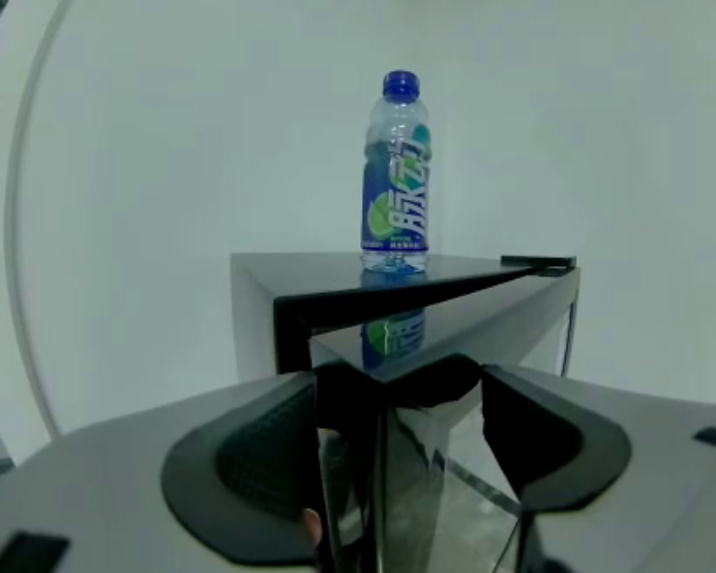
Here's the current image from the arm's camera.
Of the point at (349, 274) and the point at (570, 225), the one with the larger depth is the point at (570, 225).
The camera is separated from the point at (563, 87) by eighteen inches.
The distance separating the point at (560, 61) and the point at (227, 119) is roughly thirty-five inches.
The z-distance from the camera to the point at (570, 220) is twenty-two inches.
